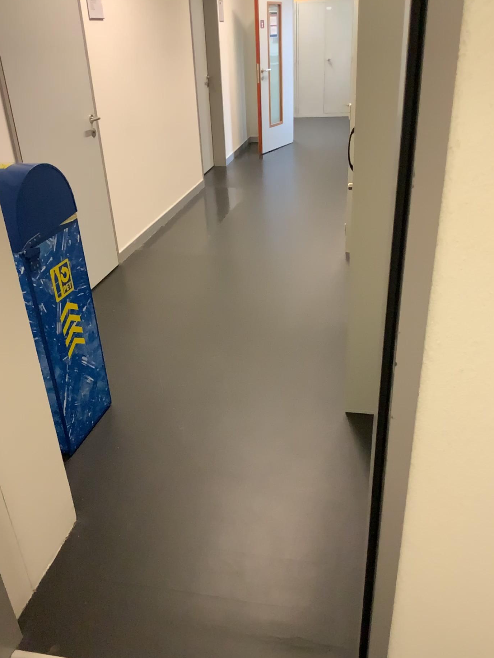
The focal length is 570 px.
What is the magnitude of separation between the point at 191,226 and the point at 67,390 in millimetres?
2907

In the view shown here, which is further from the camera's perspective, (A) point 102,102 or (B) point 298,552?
(A) point 102,102

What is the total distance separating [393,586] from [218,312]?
2470 millimetres

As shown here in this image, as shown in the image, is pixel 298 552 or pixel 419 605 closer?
pixel 419 605

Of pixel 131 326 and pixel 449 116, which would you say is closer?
pixel 449 116

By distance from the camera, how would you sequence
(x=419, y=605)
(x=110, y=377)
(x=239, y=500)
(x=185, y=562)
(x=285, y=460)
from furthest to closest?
(x=110, y=377) > (x=285, y=460) > (x=239, y=500) > (x=185, y=562) > (x=419, y=605)

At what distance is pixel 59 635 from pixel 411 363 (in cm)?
134

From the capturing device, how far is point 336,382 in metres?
2.62

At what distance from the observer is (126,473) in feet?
7.09

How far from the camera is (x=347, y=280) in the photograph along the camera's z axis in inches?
103

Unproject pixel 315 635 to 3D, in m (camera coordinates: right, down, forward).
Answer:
(0.18, 0.83, 1.55)

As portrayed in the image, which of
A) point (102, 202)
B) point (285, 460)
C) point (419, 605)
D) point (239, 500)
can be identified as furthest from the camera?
point (102, 202)

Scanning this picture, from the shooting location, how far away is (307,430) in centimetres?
233

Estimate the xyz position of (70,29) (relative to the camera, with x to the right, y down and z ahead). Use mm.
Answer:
(-1017, -1720, 3279)

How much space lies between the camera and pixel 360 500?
1.98m

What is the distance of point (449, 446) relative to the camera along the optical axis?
857mm

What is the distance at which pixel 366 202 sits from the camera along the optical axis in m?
2.22

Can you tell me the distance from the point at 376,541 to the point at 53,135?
2954mm

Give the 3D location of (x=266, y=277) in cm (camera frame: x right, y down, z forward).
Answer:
(13, -34, 381)

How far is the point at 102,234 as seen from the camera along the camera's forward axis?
382 centimetres

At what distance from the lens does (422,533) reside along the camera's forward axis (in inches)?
37.3

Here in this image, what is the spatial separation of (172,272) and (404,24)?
3.24 metres

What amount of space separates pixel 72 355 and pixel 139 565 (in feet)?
2.84
